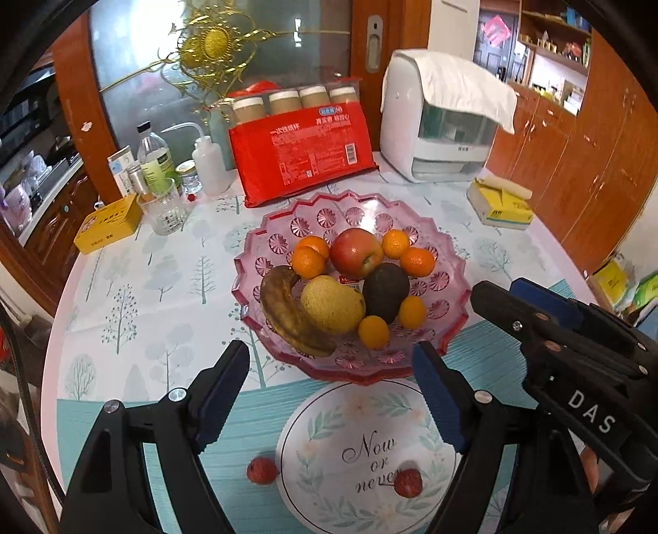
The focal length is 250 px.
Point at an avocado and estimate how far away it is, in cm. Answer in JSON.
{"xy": [387, 284], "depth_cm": 27.9}
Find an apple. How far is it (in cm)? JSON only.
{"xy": [355, 253], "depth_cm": 31.0}
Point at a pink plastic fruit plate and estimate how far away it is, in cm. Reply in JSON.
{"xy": [325, 215], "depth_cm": 36.5}
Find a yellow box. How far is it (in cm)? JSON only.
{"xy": [496, 208], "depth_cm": 39.8}
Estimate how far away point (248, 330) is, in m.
0.302
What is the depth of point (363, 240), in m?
0.312
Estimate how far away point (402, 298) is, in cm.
28.1
